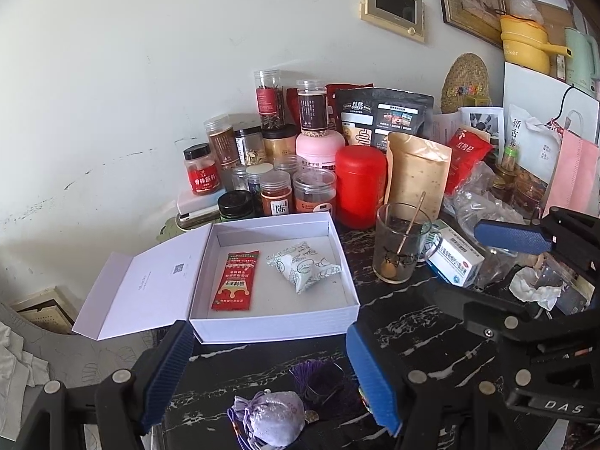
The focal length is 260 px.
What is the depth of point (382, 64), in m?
0.533
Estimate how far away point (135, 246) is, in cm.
66.5
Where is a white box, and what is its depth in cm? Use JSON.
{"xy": [169, 283], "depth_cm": 40.3}
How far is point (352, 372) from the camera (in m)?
0.304
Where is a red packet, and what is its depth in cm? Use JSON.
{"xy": [232, 296], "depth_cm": 41.6}
